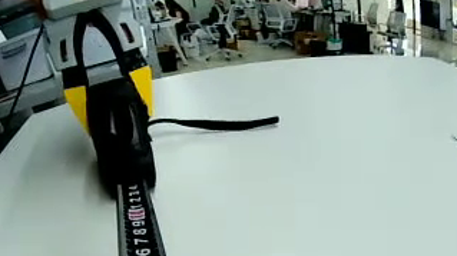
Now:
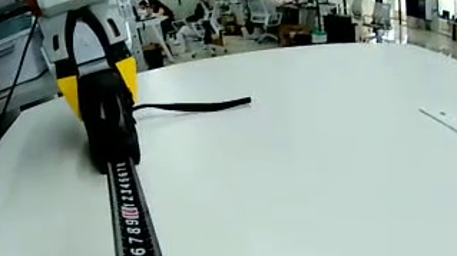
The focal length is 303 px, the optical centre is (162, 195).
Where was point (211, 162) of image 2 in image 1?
[228, 188]
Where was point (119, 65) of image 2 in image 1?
[133, 74]
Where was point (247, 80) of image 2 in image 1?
[263, 91]
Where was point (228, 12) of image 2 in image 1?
[243, 16]
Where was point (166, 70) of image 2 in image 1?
[182, 78]
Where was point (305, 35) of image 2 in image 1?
[320, 41]
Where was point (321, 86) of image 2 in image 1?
[343, 102]
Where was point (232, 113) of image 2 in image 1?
[251, 130]
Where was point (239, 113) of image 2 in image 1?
[258, 131]
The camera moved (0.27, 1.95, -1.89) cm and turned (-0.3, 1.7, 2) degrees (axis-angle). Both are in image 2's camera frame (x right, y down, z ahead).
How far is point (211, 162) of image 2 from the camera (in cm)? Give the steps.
Same point in image 1: (228, 188)
Lens distortion: small
Corrected for the turn = (228, 188) rotated by (0.3, -1.7, -2) degrees = (218, 184)
Parallax in y = 184 - 162 = 22 px
Pixels from centre = 184 - 195 = -11 px
Depth = (focal length × move down - pixels from centre × move ahead) / parallax = (303 × 1.95 - (-11) × (-1.89)) / 22 = (590.85 - 20.79) / 22 = 570.06 / 22 = 25.9 cm
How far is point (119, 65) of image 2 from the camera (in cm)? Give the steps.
Same point in image 1: (133, 74)
Lens distortion: too large to triangulate
Estimated depth ≈ 30.5 cm
